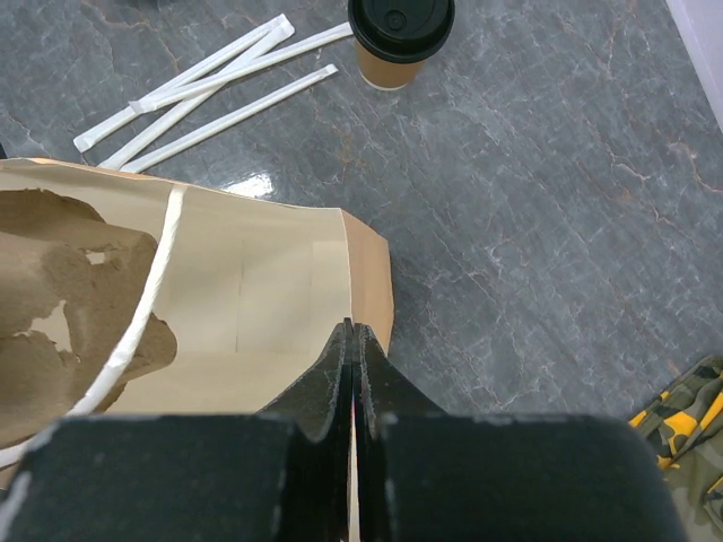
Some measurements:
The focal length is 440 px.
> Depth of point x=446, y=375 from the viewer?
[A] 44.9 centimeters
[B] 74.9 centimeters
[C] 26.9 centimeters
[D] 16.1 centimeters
[A] 44.9 centimeters
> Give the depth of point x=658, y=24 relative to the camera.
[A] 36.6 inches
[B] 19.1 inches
[B] 19.1 inches
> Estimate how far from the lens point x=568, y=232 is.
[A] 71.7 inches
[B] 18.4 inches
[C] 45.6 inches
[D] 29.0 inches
[B] 18.4 inches
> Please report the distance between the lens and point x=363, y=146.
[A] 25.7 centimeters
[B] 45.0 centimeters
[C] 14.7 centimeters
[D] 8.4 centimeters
[B] 45.0 centimeters
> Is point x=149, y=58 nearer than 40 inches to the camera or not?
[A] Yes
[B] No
[A] Yes
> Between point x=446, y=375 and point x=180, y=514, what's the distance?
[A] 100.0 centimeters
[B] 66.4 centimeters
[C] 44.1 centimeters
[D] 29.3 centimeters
[C] 44.1 centimeters
